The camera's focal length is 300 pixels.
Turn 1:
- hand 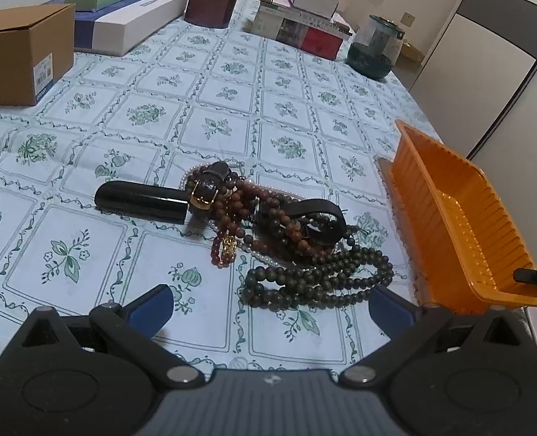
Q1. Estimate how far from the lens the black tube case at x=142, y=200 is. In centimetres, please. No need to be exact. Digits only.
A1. 21

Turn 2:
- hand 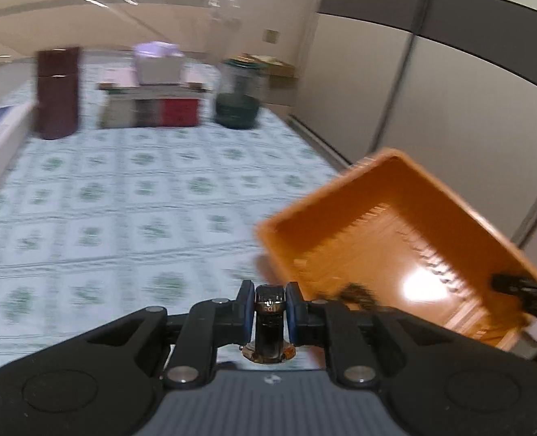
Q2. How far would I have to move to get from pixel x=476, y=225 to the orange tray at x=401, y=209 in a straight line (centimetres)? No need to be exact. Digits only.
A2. 11

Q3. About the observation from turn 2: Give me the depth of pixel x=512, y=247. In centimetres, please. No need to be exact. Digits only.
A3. 23

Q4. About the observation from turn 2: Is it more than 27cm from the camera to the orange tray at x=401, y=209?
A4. yes

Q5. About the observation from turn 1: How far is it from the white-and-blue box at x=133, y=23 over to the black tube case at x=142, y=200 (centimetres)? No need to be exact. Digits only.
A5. 35

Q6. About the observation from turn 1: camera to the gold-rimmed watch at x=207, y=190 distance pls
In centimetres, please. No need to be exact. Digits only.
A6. 20

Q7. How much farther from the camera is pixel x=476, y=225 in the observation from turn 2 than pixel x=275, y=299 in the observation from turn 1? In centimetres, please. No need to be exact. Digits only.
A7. 6

